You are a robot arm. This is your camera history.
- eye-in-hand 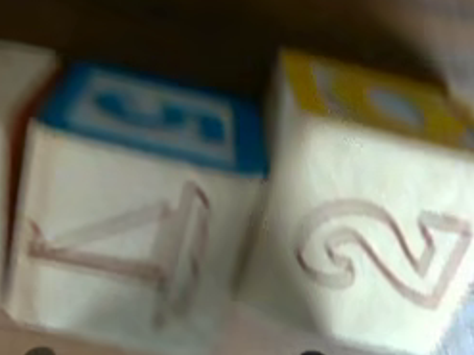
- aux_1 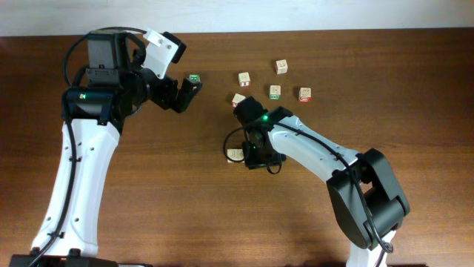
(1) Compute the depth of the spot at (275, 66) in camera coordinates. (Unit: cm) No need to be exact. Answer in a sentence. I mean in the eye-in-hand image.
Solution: The camera is 10 centimeters from the spot at (275, 66).
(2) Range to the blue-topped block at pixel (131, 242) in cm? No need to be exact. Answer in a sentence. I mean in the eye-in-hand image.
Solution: The depth is 8 centimeters.
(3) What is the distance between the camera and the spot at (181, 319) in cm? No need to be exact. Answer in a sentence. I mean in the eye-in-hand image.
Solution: I'd estimate 9 centimeters.
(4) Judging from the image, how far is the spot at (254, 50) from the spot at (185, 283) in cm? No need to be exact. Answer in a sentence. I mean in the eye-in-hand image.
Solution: I get 4 centimeters.
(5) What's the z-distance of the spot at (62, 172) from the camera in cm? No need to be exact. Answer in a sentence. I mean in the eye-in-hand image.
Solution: The camera is 8 centimeters from the spot at (62, 172).
